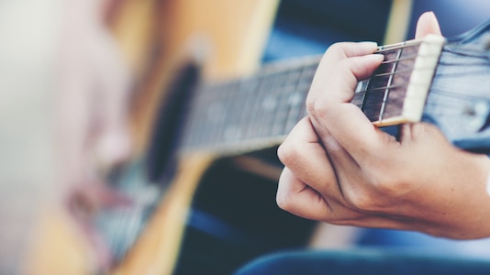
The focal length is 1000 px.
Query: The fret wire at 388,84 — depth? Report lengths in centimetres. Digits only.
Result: 58.9
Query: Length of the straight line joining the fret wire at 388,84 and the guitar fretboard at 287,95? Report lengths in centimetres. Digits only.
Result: 13.9
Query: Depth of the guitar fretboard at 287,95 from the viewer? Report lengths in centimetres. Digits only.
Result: 71.4
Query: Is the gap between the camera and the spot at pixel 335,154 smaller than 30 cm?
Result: Nope.
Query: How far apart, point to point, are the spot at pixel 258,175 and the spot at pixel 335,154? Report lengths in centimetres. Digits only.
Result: 26.8
